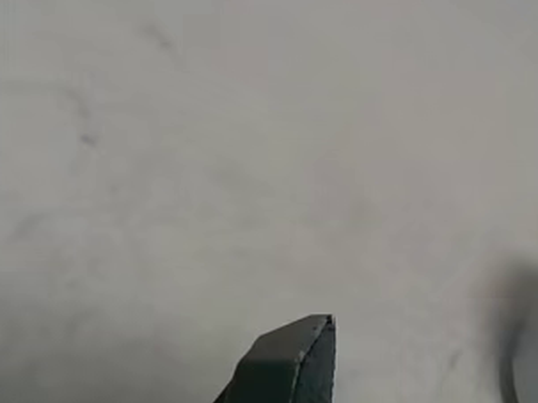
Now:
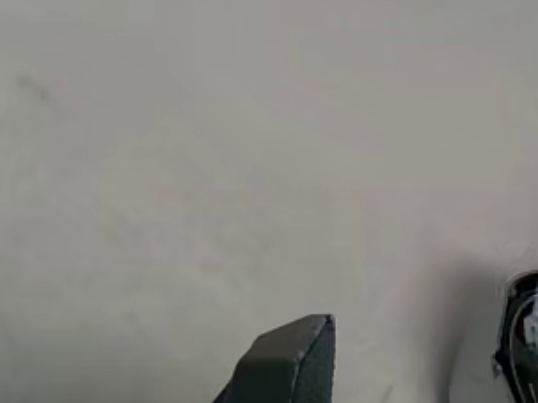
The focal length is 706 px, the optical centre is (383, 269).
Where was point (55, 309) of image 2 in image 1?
[167, 231]
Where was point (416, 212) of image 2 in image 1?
[485, 201]
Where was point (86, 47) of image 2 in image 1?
[200, 5]
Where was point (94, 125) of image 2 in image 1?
[206, 75]
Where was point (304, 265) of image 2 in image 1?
[384, 231]
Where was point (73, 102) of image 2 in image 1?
[188, 51]
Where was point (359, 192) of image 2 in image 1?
[434, 175]
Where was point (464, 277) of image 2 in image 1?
[525, 267]
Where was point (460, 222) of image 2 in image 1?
[524, 217]
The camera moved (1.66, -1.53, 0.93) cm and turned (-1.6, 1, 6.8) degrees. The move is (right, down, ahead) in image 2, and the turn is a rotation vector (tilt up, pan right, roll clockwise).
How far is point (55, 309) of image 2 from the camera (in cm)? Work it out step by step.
Same point in image 1: (167, 231)
Lens distortion: small
Corrected for the turn = (167, 231) rotated by (1.6, -1, -6.8) degrees = (149, 238)
Parallax in x = 149 - 55 = 94 px
Pixels from centre = 149 - 383 = -234 px
Depth = (focal length · move right - pixels from centre · move ahead) / parallax = (706 · 1.66 - (-234) · 0.93) / 94 = (1171.96 - (-217.62)) / 94 = 1389.58 / 94 = 14.8 cm
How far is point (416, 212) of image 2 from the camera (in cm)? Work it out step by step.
Same point in image 1: (485, 201)
Lens distortion: small
Corrected for the turn = (485, 201) rotated by (1.6, -1, -6.8) degrees = (463, 170)
Parallax in x = 463 - 416 = 47 px
Pixels from centre = 463 - 383 = 80 px
Depth = (focal length · move right - pixels from centre · move ahead) / parallax = (706 · 1.66 - 80 · 0.93) / 47 = (1171.96 - 74.4) / 47 = 1097.56 / 47 = 23.4 cm
